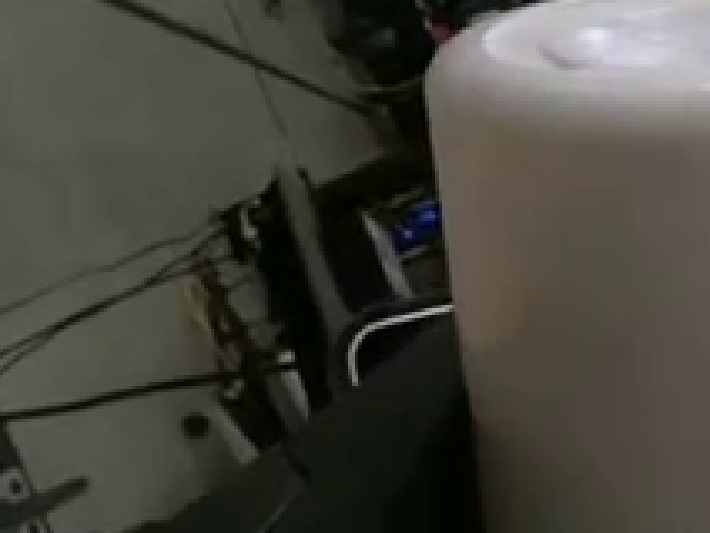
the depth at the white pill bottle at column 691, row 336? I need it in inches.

Looks like 2.8in.

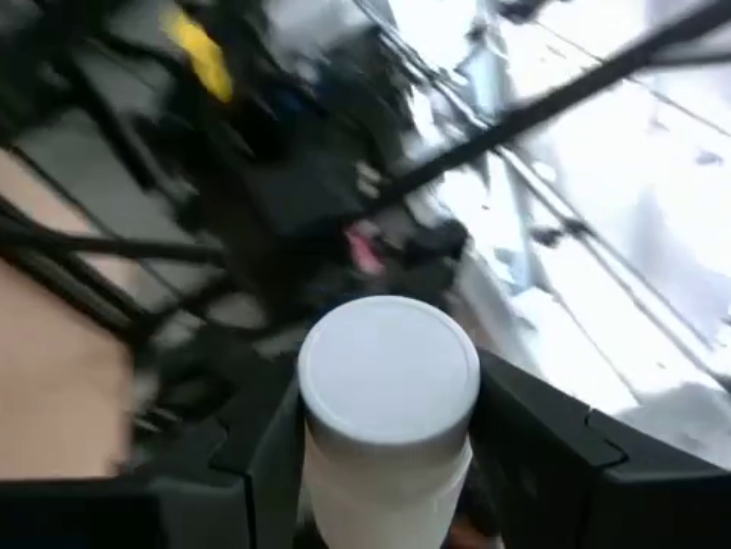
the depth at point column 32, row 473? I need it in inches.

Looks like 17.3in.

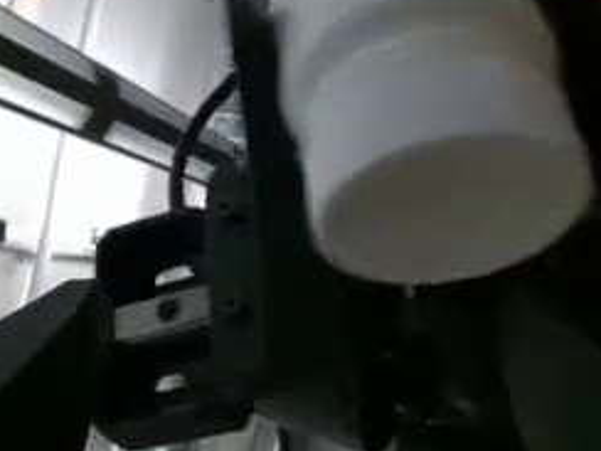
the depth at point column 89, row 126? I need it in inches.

Looks like 78.1in.

